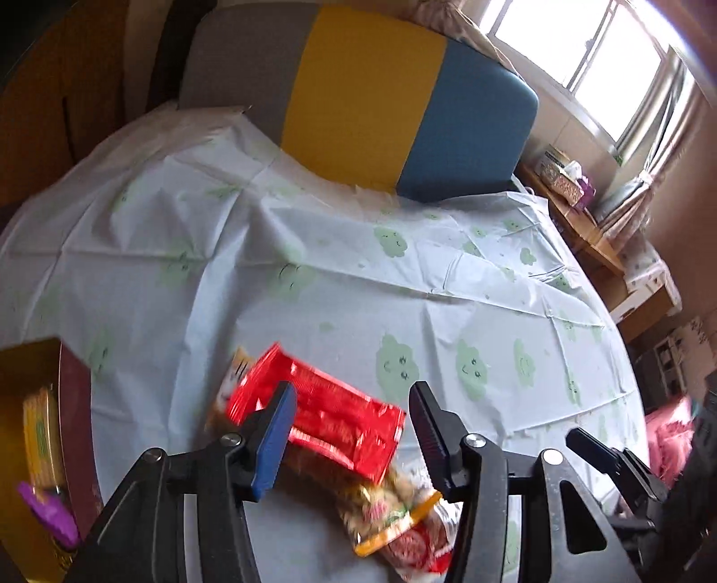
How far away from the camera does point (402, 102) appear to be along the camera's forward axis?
1.946 ft

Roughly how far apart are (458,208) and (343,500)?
2.667 feet

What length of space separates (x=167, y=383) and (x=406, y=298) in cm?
24.8

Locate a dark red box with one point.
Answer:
[74,422]

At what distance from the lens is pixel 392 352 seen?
0.845ft

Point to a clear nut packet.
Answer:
(395, 511)

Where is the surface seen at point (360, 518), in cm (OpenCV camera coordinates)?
(0.6, 13.8, 14.7)

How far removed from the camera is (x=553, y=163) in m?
0.783

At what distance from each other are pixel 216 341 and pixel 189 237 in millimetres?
131

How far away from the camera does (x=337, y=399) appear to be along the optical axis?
0.177 m

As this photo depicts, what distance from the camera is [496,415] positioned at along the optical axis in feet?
0.830

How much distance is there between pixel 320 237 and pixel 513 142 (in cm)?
80.2

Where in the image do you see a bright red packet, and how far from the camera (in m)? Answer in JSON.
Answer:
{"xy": [327, 422], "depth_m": 0.168}

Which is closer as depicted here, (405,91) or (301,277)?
(301,277)

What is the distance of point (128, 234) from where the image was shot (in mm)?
237

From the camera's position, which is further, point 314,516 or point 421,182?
point 421,182

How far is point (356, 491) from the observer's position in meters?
0.157

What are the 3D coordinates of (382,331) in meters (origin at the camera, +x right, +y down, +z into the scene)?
(0.029, 0.017, 0.266)

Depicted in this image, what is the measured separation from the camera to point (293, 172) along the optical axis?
594 mm

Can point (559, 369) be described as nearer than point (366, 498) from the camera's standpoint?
No
